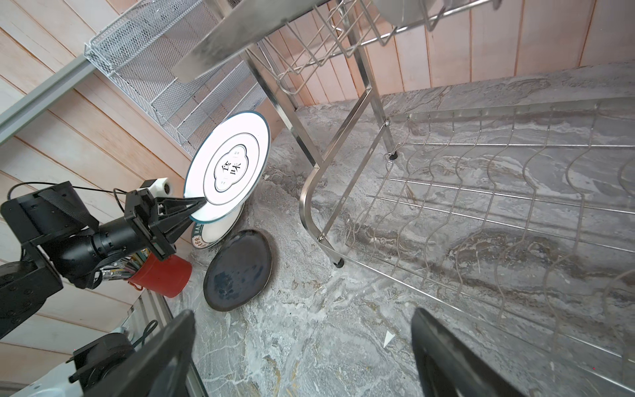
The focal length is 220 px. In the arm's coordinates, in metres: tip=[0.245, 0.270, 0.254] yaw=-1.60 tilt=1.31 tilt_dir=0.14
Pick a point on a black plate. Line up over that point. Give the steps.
Black plate: at (239, 270)
Going straight down, the gripper lands at: (414, 389)
Gap right in the picture ≈ -0.287 m
Gap up in the picture ≈ 0.202 m
Picture right, in the arm's axes = (cos(yaw), sin(yaw)) = (cos(-1.60), sin(-1.60)) = (-0.029, -1.000)
Picture up, in the arm's axes = (-sin(yaw), cos(yaw)) = (1.000, -0.029)
Move = gap right * picture right + gap up * picture up = -0.287 * (-0.029, -1.000) + 0.202 * (1.000, -0.029) = (0.210, 0.281) m
Goal = tip + move = (0.245, 0.270) + (0.210, 0.281) = (0.455, 0.551) m
Distance to move = sqrt(0.210^2 + 0.281^2) = 0.351 m
Lined up before the move (within 0.02 m)? 0.351 >= 0.02, so no
